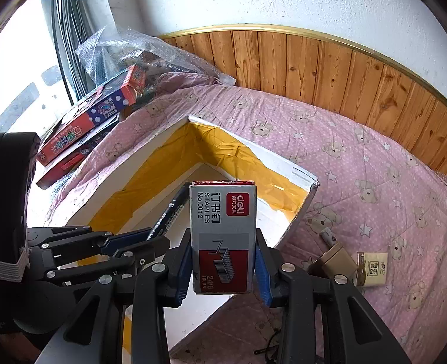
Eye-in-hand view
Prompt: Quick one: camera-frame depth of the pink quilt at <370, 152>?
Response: 339 millimetres

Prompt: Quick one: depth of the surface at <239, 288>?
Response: 97 millimetres

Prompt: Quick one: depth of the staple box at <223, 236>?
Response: 99 millimetres

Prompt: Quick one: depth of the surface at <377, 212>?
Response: 251 millimetres

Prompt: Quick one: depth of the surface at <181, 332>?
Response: 191 millimetres

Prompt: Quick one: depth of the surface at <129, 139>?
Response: 448 millimetres

